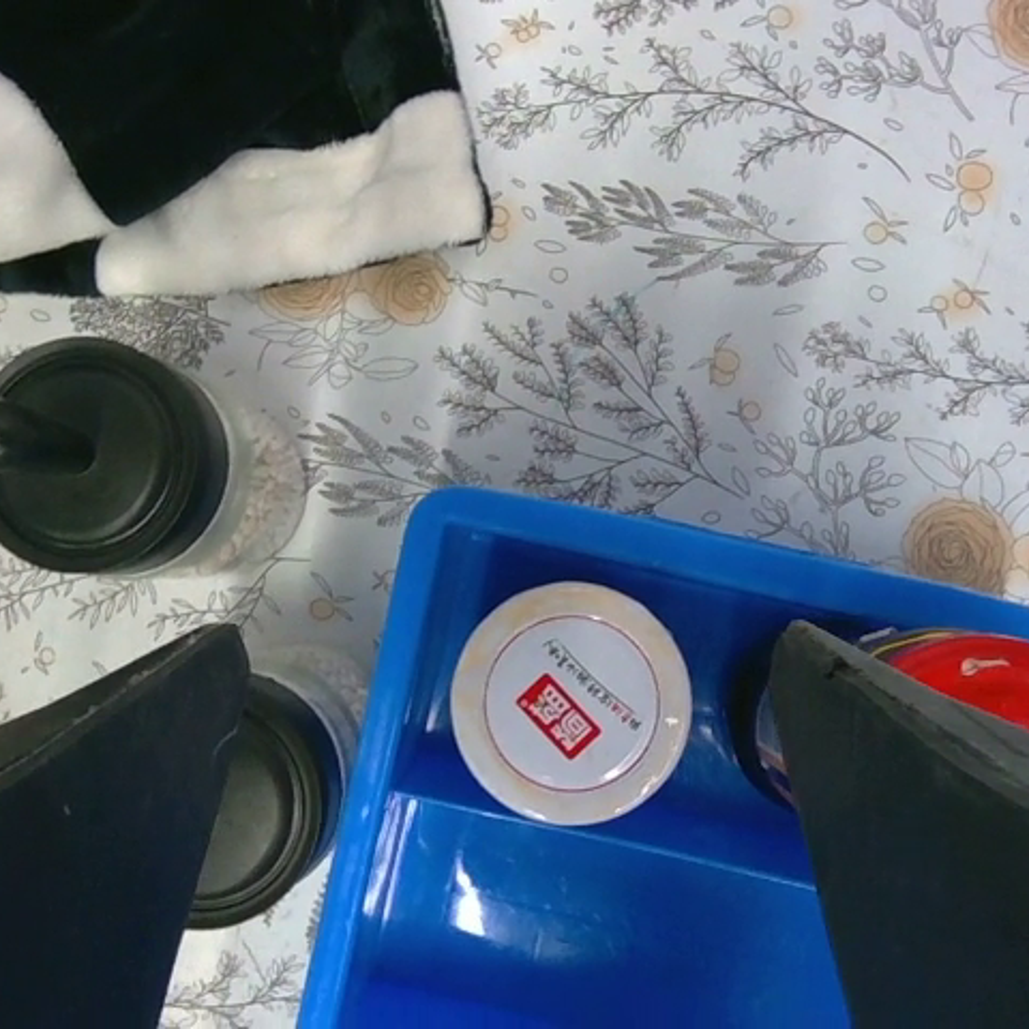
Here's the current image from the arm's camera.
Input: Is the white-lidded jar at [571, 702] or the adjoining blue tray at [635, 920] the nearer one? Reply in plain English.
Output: The white-lidded jar is in front.
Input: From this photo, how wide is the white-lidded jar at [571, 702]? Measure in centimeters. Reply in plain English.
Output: Best guess: 6.0 cm.
